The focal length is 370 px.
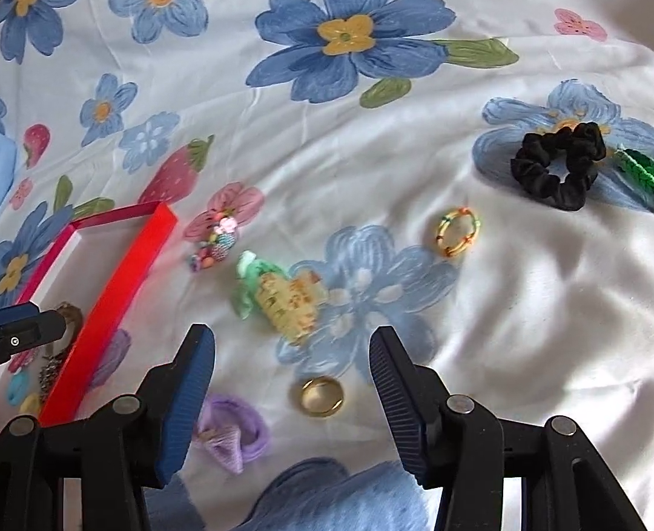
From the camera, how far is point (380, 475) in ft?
0.442

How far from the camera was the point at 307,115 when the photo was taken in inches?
13.86

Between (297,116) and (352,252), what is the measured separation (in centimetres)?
19.0

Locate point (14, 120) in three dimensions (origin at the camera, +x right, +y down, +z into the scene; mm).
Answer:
(-681, -310, 559)

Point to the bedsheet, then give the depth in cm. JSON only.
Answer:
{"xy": [523, 336], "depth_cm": 17.0}

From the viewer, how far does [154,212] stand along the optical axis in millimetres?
346

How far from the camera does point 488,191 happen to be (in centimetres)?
22.1

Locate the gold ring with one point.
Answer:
(321, 397)

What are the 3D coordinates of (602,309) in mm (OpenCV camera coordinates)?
(147, 26, 157)

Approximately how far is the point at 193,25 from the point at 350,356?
51.7cm

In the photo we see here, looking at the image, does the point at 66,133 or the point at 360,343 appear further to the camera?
the point at 66,133

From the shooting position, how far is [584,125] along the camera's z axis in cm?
19.1

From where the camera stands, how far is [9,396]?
0.881ft

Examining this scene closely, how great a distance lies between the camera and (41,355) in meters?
0.295

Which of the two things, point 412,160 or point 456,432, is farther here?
point 412,160

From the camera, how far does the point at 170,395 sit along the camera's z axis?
79 mm

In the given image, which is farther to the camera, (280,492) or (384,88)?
(384,88)

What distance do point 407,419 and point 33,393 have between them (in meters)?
0.355

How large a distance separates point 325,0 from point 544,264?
0.452 metres
